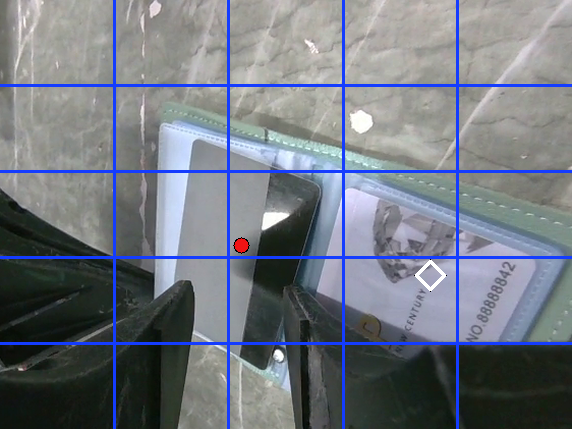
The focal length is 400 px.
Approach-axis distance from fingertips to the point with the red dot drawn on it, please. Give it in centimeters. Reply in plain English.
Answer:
Something like 1.9 centimeters.
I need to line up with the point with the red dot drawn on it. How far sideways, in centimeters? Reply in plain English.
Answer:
0.2 centimeters left, more or less.
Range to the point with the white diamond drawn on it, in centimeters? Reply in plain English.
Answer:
Estimated at 11.4 centimeters.
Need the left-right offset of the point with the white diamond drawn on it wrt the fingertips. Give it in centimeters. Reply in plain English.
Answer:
Approximately 5.4 centimeters right.
